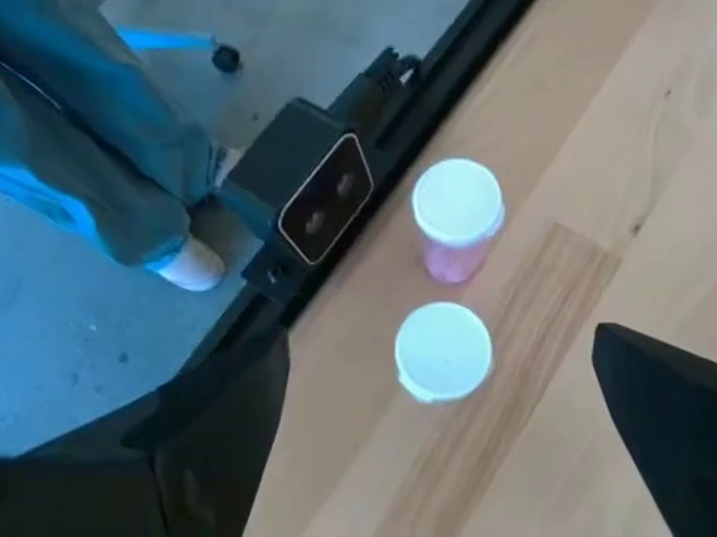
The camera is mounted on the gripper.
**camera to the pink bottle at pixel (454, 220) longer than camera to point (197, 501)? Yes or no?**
Yes.

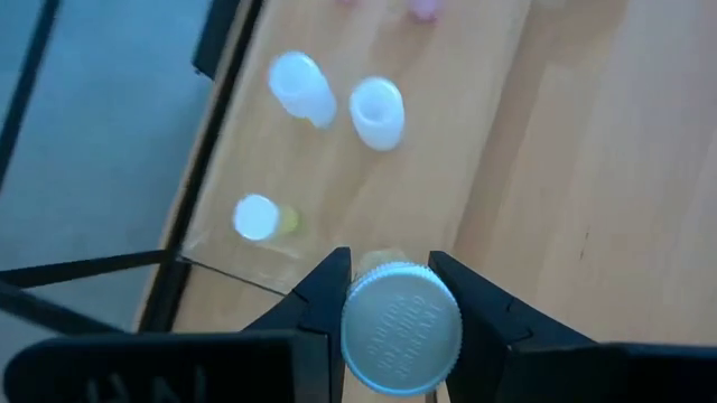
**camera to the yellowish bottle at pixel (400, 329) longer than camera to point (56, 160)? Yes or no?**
No.

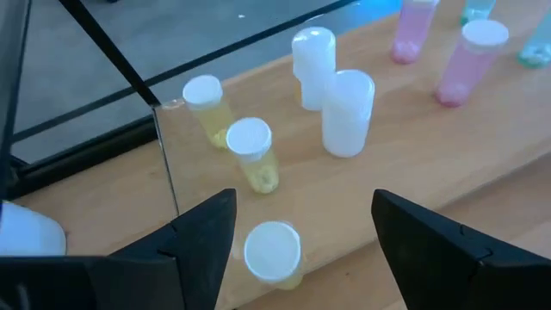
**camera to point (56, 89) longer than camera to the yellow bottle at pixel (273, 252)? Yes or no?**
Yes.

